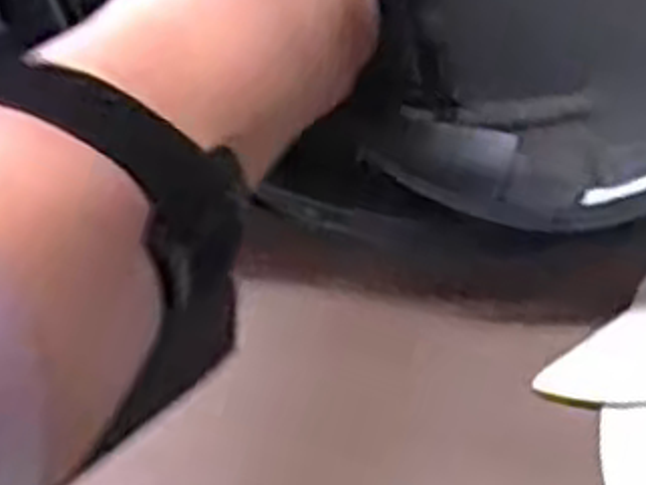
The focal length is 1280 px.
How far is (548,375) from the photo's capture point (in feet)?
1.406

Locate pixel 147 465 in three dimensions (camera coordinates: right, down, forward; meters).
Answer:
(-0.055, 0.070, 0.409)

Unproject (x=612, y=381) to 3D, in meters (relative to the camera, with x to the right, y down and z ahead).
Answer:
(0.097, 0.046, 0.425)

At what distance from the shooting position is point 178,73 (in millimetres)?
289

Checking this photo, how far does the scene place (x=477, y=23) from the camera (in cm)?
44.1

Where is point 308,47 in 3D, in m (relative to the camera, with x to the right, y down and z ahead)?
(-0.004, -0.051, 0.335)

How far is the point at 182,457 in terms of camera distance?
0.412m

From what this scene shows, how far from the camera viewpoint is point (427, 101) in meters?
0.454

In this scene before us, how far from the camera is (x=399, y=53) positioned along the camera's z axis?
0.453 meters

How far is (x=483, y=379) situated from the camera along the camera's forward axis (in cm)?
43.2

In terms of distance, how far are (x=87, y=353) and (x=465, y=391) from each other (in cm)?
20.8

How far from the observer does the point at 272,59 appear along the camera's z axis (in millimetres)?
316

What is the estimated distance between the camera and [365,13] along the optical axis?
382 millimetres
